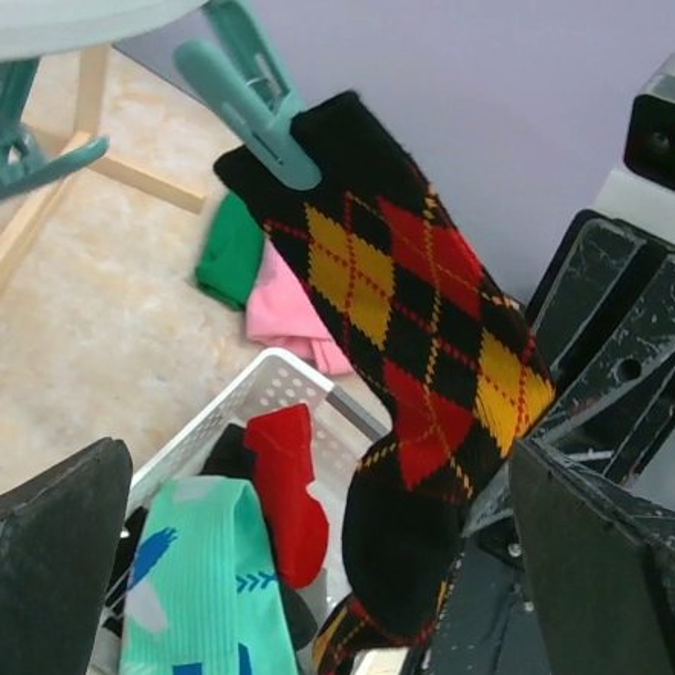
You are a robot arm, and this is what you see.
- If the argyle sock at (x=406, y=352) should be pushed toward the teal clip at (x=246, y=100), do the fingers go on its left or right side in the camera image?
- right
- If the arm is centered on the teal clip at (x=246, y=100) and needs to be centered on the argyle sock at (x=406, y=352), does it move right or left in the camera view?
- right
